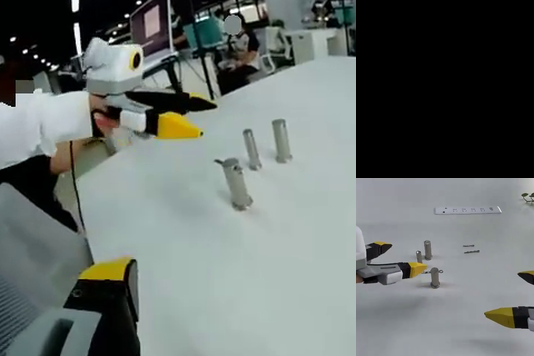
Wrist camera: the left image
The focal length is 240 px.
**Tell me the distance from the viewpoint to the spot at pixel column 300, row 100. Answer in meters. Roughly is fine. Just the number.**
0.50

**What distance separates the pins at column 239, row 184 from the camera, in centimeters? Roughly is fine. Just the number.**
26

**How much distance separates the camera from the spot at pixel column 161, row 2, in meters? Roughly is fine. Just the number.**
0.66

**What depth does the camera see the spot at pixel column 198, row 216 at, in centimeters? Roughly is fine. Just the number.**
31

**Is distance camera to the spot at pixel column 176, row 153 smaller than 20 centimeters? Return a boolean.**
false

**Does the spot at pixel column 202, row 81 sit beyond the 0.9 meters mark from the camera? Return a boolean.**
true

